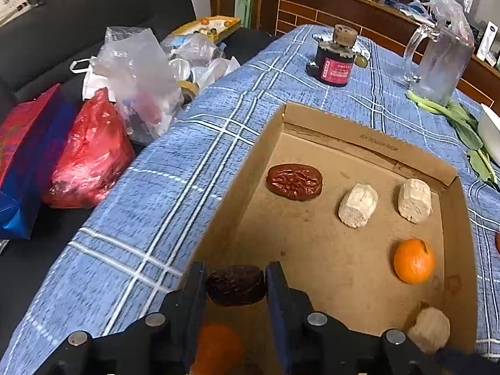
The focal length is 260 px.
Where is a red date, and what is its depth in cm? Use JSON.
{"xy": [294, 180], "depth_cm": 19.6}
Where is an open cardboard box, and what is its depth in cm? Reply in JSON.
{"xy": [373, 138], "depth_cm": 22.1}
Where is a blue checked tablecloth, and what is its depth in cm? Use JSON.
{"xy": [161, 194], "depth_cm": 19.9}
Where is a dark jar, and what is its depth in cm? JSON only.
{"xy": [335, 61], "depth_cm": 30.5}
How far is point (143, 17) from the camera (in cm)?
80.0
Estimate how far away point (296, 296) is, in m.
0.094
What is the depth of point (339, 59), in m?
0.300
